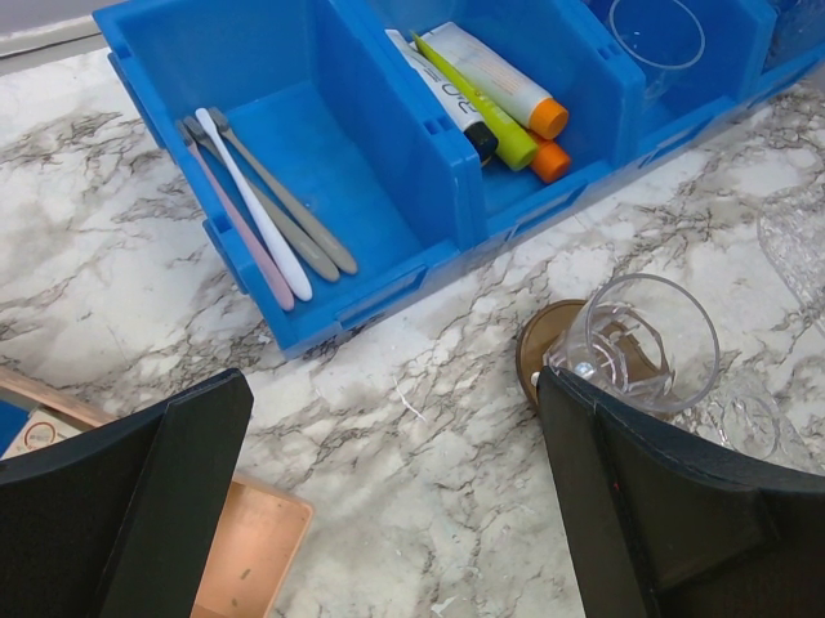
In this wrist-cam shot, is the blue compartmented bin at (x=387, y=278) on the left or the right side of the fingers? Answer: left
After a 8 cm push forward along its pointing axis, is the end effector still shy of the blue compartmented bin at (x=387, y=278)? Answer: Yes
